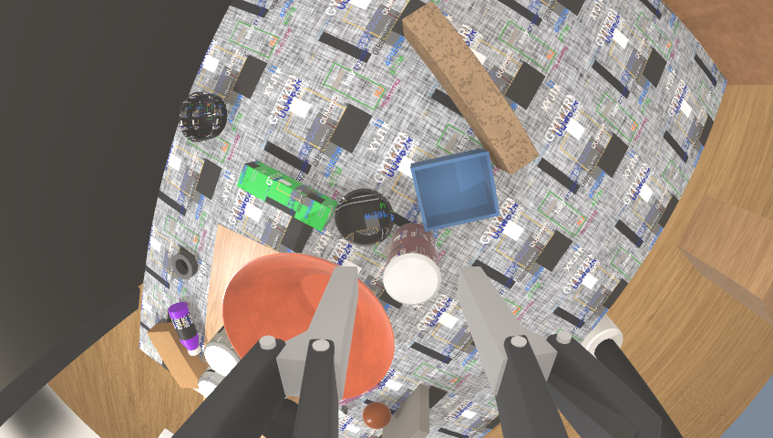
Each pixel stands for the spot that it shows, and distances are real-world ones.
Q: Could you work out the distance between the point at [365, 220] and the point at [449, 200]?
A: 124 mm.
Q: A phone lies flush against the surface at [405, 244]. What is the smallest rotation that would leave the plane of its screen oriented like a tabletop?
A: 90°.
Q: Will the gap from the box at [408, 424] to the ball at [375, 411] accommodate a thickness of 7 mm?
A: Yes.
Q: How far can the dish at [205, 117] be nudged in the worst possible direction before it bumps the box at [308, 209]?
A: 77 mm.
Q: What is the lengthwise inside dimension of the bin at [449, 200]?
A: 91 mm.
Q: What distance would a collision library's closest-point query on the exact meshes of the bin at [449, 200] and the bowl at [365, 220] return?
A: 37 mm.
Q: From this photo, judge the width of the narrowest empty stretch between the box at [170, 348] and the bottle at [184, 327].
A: 8 mm.
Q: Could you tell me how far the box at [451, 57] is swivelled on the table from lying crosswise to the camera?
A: 54°.
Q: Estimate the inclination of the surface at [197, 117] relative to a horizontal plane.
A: 1°.
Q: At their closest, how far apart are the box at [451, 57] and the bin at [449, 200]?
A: 5 mm.
